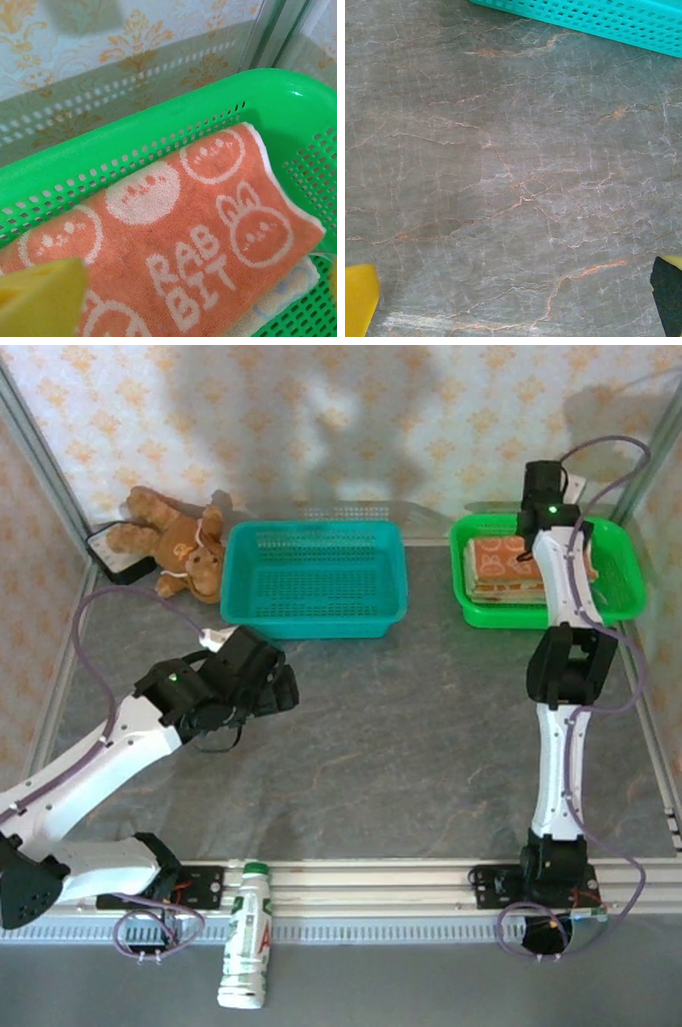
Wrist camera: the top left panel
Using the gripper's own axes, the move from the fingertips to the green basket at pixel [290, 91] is 6.4 cm right, 3.1 cm up and 15.0 cm forward.
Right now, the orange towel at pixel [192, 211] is 10.4 cm from the gripper tips.
